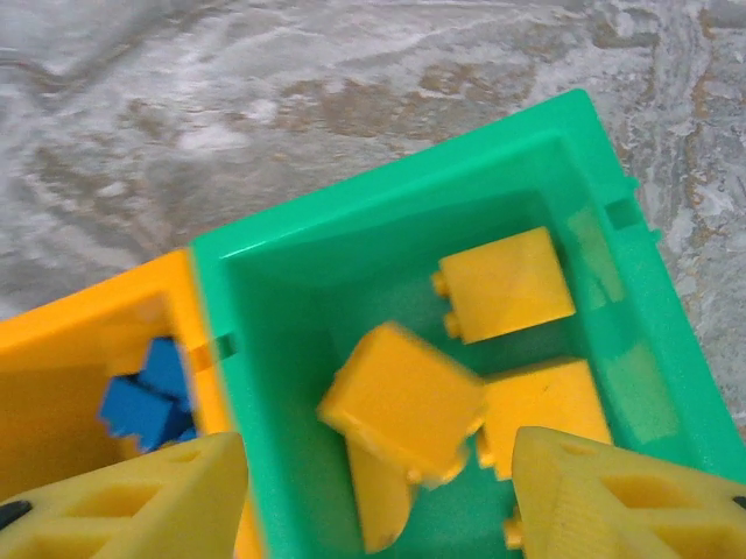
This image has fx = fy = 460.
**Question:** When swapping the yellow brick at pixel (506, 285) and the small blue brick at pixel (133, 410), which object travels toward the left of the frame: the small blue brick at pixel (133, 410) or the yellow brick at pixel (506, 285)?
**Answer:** the yellow brick

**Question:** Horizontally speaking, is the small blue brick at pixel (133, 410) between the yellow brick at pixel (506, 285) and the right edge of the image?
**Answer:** no

